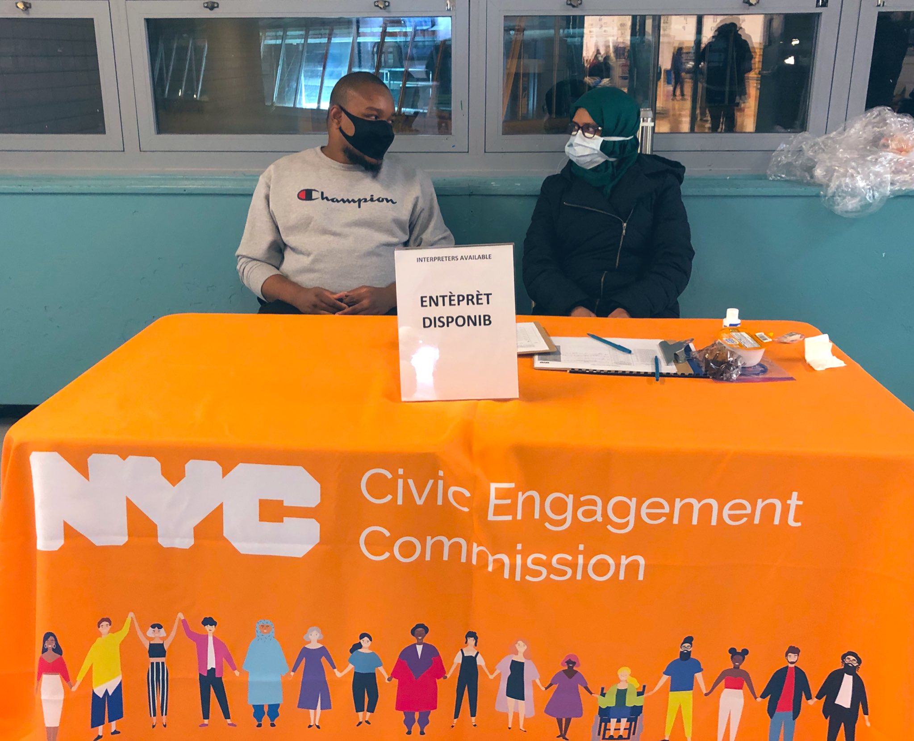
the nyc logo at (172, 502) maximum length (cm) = 45
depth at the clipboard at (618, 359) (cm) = 226
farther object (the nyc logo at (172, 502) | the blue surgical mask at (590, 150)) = blue surgical mask
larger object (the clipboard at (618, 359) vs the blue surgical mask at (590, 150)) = clipboard
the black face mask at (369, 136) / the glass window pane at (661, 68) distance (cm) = 88
